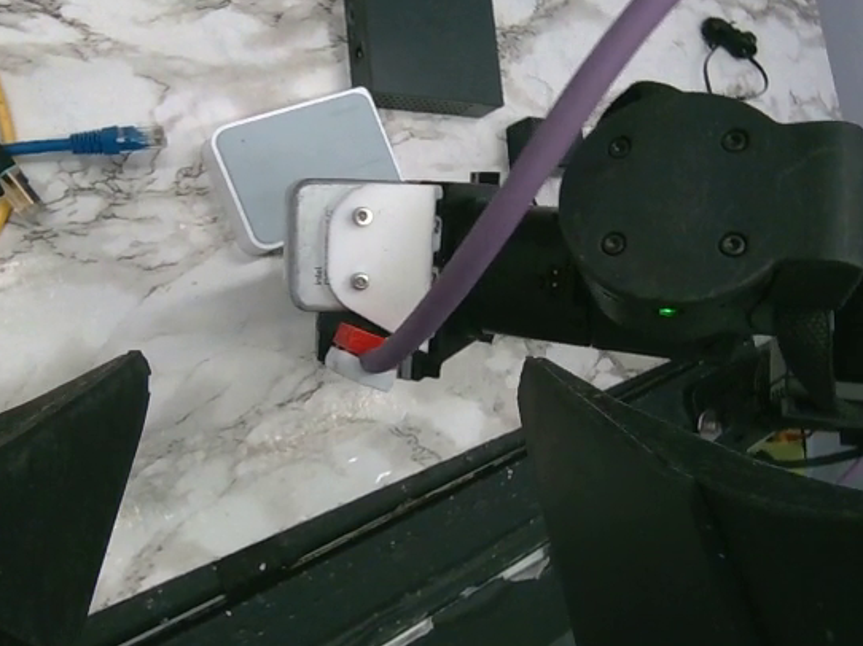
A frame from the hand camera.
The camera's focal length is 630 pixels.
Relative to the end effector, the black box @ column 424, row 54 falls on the right.
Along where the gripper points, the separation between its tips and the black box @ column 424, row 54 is 0.278 metres.
